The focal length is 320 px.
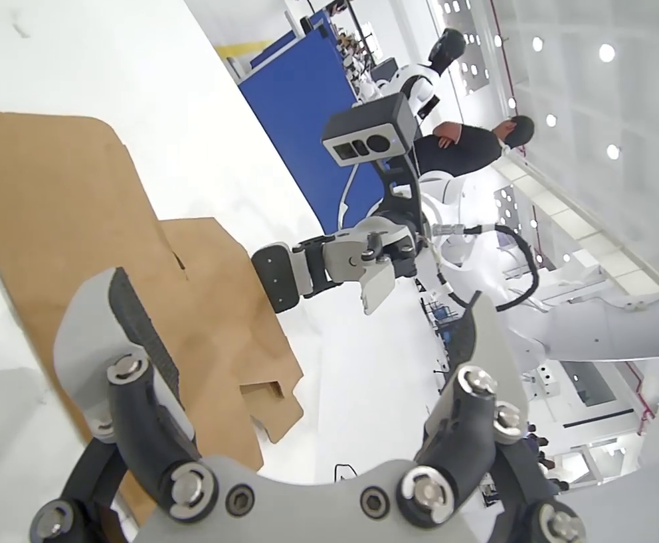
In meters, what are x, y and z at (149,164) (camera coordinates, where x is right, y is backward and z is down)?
(-0.131, -0.221, -0.078)

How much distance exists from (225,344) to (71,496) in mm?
151

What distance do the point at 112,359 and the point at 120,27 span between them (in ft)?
1.008

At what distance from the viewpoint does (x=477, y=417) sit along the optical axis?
0.072m

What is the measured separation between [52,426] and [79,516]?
0.081m

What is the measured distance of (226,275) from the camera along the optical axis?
0.244 metres

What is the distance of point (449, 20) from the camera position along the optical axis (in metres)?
6.221

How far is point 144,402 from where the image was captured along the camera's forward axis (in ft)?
0.214

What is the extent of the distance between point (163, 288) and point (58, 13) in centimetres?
20.0

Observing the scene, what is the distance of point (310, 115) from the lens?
969 millimetres

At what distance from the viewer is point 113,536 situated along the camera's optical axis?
2.45 inches

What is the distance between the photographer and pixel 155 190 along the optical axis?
0.218 meters

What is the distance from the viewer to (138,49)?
0.256 metres

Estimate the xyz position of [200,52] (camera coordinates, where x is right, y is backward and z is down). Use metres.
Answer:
(-0.152, -0.365, -0.261)

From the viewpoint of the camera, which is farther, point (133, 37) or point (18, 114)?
point (133, 37)

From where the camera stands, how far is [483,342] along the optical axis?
9.9 centimetres

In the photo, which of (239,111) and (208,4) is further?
(208,4)

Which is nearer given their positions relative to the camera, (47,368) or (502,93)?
(47,368)

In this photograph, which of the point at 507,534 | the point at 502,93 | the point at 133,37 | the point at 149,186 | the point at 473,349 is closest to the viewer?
the point at 507,534

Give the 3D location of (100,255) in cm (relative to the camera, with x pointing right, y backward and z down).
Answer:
(-12.3, -15.9, -0.9)

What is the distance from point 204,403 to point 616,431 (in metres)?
8.233

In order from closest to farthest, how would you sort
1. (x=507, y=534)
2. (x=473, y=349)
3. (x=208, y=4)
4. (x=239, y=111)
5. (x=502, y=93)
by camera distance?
(x=507, y=534), (x=473, y=349), (x=239, y=111), (x=208, y=4), (x=502, y=93)

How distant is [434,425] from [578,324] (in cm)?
50.2
